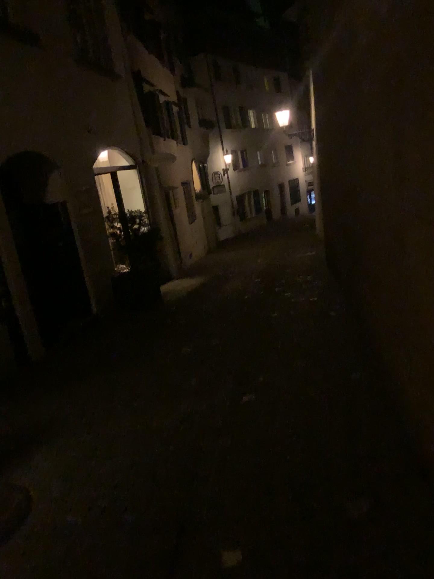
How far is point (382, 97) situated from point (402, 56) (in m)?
0.50

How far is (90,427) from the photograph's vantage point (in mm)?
3477

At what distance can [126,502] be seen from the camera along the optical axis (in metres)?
2.56

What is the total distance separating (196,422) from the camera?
3.36 meters

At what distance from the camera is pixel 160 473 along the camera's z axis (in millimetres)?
2793

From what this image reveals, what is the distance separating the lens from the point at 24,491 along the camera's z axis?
9.18ft

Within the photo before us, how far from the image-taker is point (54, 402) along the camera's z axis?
4008 millimetres

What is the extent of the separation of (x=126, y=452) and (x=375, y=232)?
2.08 meters

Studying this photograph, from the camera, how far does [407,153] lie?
2113mm

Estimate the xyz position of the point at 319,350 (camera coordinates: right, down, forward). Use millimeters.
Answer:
(940, 616, 4387)

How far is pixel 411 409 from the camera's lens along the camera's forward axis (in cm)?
250

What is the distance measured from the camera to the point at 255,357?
4.53m

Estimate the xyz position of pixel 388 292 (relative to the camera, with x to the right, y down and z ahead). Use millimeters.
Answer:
(996, 50, 2764)

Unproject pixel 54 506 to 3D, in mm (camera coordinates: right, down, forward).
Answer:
(-878, 1213, 2605)
